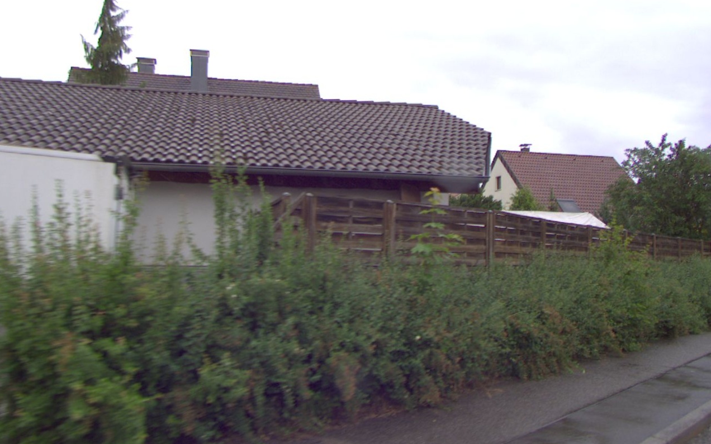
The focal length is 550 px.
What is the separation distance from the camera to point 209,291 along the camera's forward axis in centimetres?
394

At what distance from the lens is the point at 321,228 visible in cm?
498

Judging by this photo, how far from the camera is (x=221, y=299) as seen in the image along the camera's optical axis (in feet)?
12.8

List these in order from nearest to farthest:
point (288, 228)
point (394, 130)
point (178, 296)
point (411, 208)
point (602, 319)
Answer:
point (178, 296) → point (288, 228) → point (411, 208) → point (602, 319) → point (394, 130)

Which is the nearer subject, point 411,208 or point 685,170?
point 411,208

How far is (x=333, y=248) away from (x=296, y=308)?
631 mm

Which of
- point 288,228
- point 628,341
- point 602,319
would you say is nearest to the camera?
point 288,228

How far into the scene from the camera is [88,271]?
362cm

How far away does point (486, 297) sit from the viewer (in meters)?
6.24

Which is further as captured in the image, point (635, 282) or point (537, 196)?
point (537, 196)

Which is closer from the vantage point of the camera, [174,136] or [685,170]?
[174,136]

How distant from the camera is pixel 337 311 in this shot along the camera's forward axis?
4.40m

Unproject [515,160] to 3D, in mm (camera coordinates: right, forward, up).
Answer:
(10649, 38860, 3957)

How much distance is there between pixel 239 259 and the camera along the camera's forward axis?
4.35m

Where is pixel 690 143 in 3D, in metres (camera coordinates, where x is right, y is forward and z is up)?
(9.93, 17.74, 2.23)

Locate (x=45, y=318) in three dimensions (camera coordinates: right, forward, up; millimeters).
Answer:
(-1792, 3039, -531)

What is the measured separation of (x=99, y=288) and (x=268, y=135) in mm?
5196

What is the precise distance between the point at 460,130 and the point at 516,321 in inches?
202

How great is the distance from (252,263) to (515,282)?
336 centimetres

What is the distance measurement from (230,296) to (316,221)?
2.03m

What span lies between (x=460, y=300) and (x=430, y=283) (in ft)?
3.35

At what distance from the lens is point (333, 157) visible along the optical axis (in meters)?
7.60

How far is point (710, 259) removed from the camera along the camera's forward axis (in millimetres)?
14398
